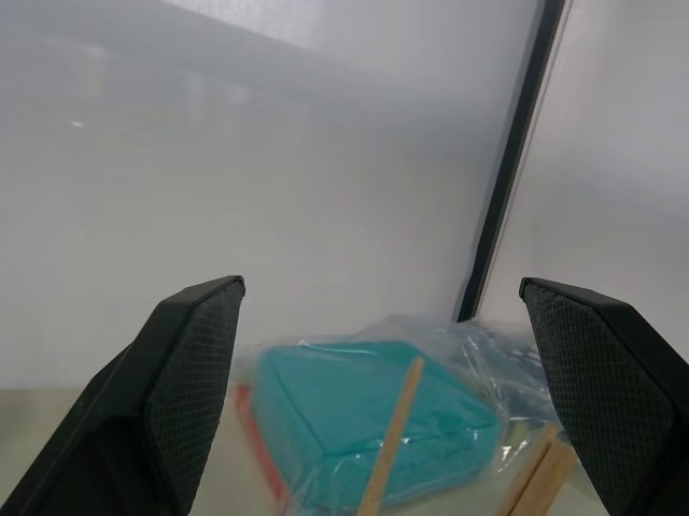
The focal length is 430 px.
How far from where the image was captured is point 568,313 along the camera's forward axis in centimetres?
8.4

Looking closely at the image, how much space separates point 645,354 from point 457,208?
81.1 centimetres

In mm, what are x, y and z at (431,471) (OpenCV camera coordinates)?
(80, 199, 396)

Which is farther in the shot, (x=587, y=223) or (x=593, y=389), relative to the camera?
(x=587, y=223)

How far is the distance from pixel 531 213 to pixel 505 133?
6.67 inches

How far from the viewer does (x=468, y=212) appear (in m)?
0.869

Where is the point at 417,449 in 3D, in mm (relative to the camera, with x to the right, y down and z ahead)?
(65, 173, 384)

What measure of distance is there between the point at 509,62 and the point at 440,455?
2.345 feet

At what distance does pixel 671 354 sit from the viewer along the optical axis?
6.6 cm

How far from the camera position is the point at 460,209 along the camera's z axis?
0.856 meters

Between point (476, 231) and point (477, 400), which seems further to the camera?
point (476, 231)

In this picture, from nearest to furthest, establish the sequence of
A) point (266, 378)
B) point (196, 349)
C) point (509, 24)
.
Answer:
point (196, 349) < point (266, 378) < point (509, 24)

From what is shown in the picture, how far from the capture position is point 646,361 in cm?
6.5

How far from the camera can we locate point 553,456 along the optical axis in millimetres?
139

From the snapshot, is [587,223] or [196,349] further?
[587,223]

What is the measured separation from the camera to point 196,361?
0.242 ft

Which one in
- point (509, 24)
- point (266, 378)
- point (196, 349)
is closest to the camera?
point (196, 349)

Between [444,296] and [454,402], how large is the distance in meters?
0.492

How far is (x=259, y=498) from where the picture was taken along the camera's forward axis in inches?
14.87

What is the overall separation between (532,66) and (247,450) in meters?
0.826

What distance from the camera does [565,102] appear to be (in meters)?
0.787

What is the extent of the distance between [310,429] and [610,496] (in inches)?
12.81

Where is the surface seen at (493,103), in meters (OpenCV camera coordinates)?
(0.283, -0.299, 0.809)
